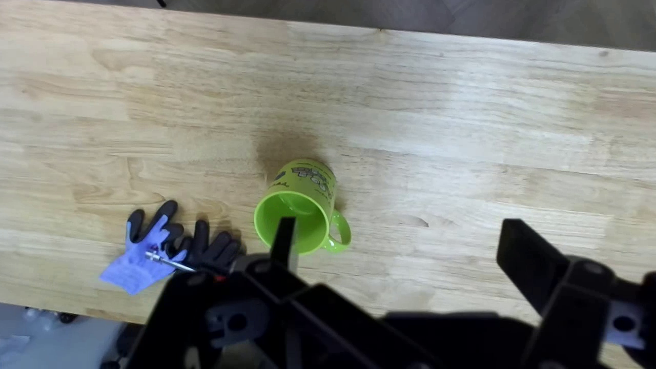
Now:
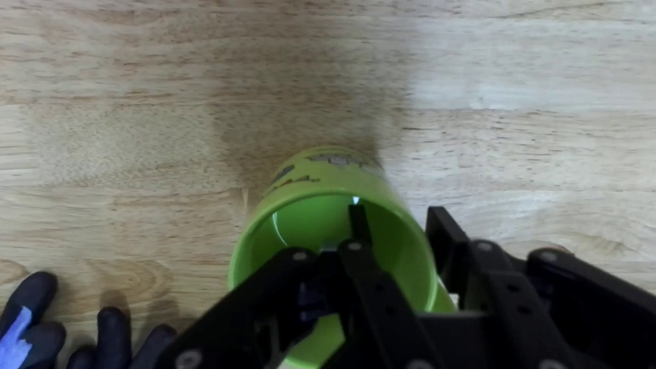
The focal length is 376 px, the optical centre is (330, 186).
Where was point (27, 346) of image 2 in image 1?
[168, 232]
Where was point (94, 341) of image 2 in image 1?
[192, 235]
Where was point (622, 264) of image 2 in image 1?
[452, 231]
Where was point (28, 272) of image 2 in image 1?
[165, 199]
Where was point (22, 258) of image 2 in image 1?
[163, 193]
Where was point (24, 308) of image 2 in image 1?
[164, 215]
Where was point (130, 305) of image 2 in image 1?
[209, 220]
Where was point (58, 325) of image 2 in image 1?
[181, 225]
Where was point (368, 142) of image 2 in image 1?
[325, 159]
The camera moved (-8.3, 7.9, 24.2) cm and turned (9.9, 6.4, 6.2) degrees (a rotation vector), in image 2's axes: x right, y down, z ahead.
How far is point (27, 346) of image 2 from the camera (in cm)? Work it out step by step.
Same point in image 1: (168, 232)
Lens distortion: small
Without the rotation = (168, 232) rotated by (-9.9, -6.4, -6.2) degrees = (117, 327)
Parallax in x = 117 - 27 = 90 px
Pixels from centre = 117 - 330 = -213 px
Depth = (focal length * move right - pixels from centre * move ahead) / parallax = (376 * (-8.3) - (-213) * 24.2) / 90 = (-3120.8 - (-5154.6)) / 90 = 2033.8 / 90 = 22.6 cm
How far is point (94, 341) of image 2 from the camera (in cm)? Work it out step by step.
Same point in image 1: (192, 235)
Lens distortion: small
Without the rotation = (192, 235) rotated by (-9.9, -6.4, -6.2) degrees = (145, 326)
Parallax in x = 145 - 94 = 51 px
Pixels from centre = 145 - 330 = -185 px
Depth = (focal length * move right - pixels from centre * move ahead) / parallax = (376 * (-8.3) - (-185) * 24.2) / 51 = (-3120.8 - (-4477)) / 51 = 1356.2 / 51 = 26.6 cm
